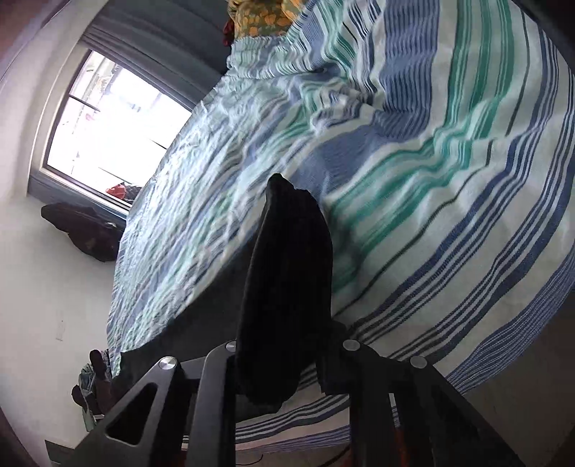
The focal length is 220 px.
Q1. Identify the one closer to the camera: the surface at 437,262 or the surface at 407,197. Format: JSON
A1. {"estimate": "surface at 437,262"}

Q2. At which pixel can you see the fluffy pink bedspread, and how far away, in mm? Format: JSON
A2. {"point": null, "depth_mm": null}

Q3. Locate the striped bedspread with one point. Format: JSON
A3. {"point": [449, 161]}

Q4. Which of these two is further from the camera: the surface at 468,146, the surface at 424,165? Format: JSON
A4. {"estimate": "surface at 424,165"}

